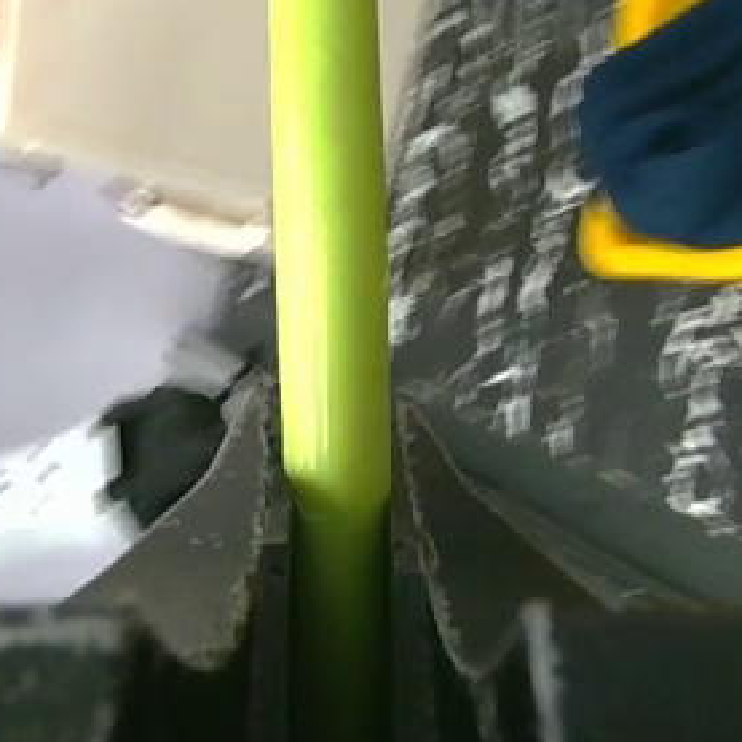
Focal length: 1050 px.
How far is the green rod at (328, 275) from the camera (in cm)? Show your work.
Real span ~ 1.2 cm
Endpoints: (276, 276), (385, 274)
Span in the image = sqrt((385 - 276)**2 + (276 - 274)**2) = 109 px
Distance = focal length * real span / span in the image = 1050 * 1.2 / 109 = 11.6 cm
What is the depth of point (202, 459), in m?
0.576
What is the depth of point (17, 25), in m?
0.574
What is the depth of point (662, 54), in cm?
42.3
